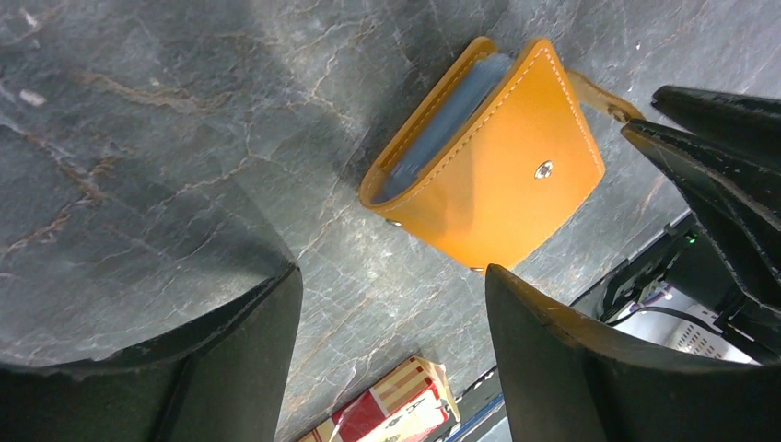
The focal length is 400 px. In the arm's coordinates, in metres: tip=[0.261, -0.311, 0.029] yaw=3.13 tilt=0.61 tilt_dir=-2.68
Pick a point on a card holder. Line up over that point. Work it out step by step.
Card holder: at (511, 177)
Where the gripper would land: (365, 243)
Offset right in the image ~ 0.050 m
Offset up in the image ~ 0.028 m
Image right, in the arm's axes = (cos(yaw), sin(yaw)) = (cos(3.13), sin(3.13)) = (-1.000, 0.012)
Image up, in the arm's axes = (-sin(yaw), cos(yaw)) = (-0.012, -1.000)
Move = offset right * image right + offset up * image up = 0.050 * (-1.000, 0.012) + 0.028 * (-0.012, -1.000) = (-0.050, -0.027) m
Goal = tip + move = (0.261, -0.311) + (-0.050, -0.027) = (0.211, -0.338) m
Length of the move = sqrt((-0.050)**2 + (-0.027)**2) = 0.057 m
Lined up before the move (within 0.02 m)? 0.057 >= 0.02, so no
